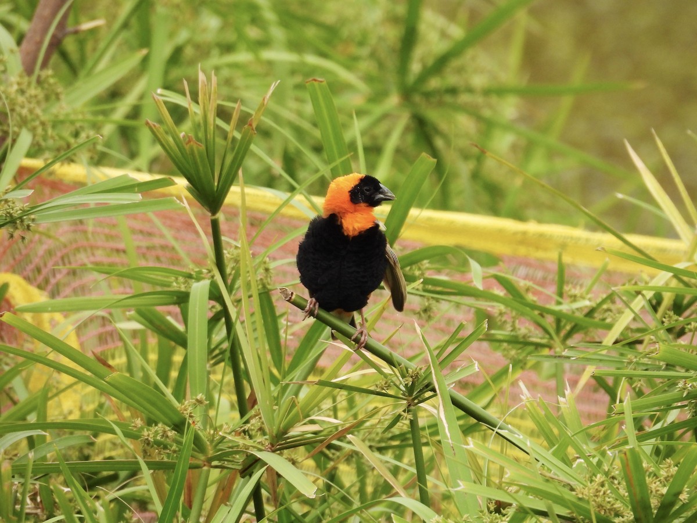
[request] Between the green leaf at 452,438 and the black and orange bird at 349,252, how much farther out is the latter? (in metres)
[reply] About 0.097 metres.
[request] How far from the camera would you say the green plant stem at 408,365 is? (in metres)
[reply] About 0.665 metres.
[request] Depth to the spot at pixel 215,444, please. (in metres)
[reply] About 0.680 metres.
[request] Please compute the straight-line distance between the green leaf at 452,438 and the black and orange bird at 349,252. (in metres)
[reply] About 0.155 metres.
[request] Compare the depth of the spot at pixel 31,258 and the spot at pixel 344,262. Which is farther?
[reply] The spot at pixel 31,258.
[request] Less than 1.2 metres from the camera: is that where the spot at pixel 202,161 is? Yes or no?
[reply] Yes.
